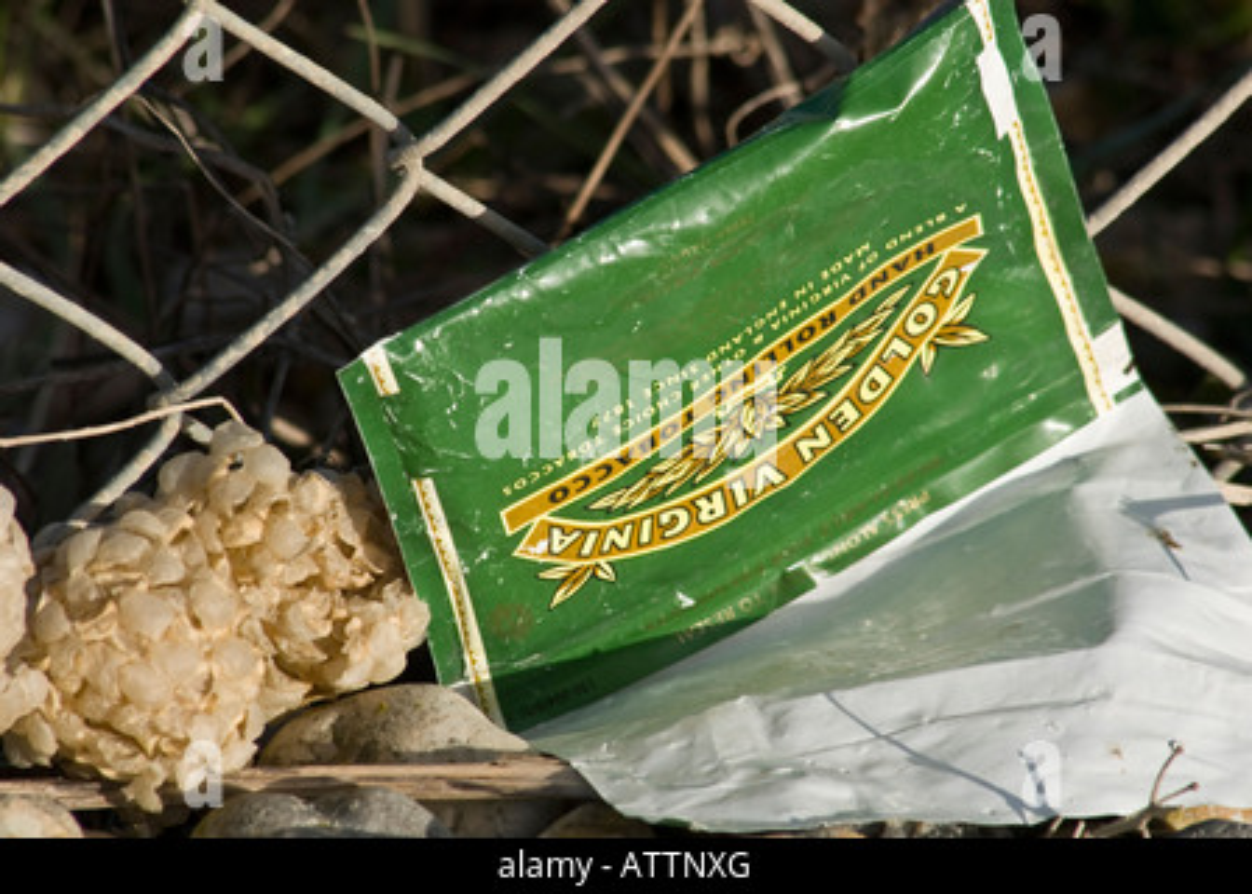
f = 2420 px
Would you say the pebble at (415, 741) sits under 80 centimeters away from the camera? True or false?
True
Find the distance between the spot at pixel (739, 607) and the camera. Measure in cm.
Depth: 50.1 centimeters.
Camera-to-spot at pixel (982, 470) range? Measure in cm.
51.0 centimeters from the camera.
